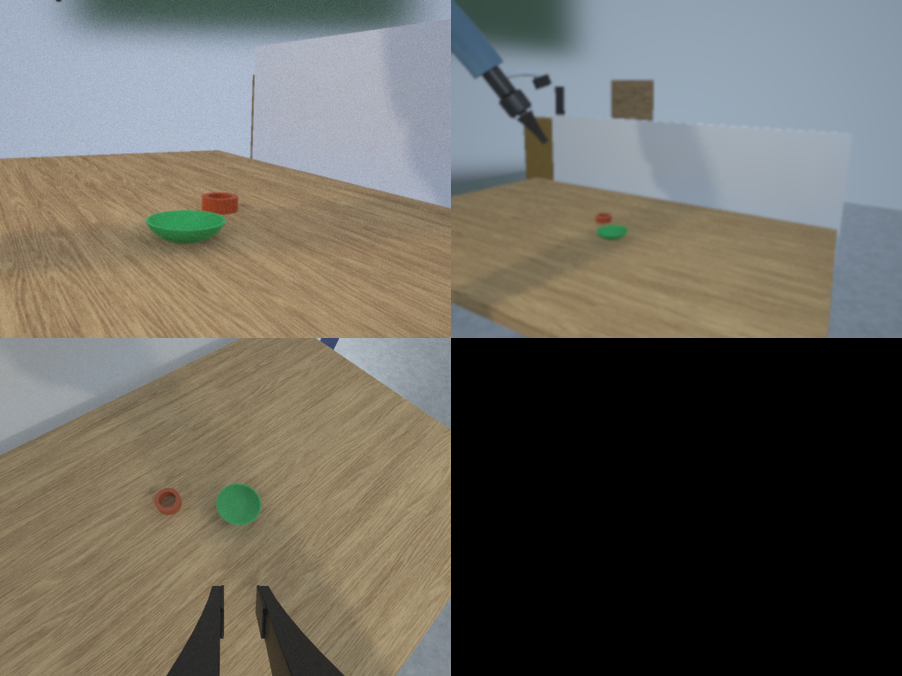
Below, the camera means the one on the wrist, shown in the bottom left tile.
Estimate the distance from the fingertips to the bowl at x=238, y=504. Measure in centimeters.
29.7 centimeters
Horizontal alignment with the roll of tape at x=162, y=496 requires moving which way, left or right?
left
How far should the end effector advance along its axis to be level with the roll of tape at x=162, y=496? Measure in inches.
11.7 inches
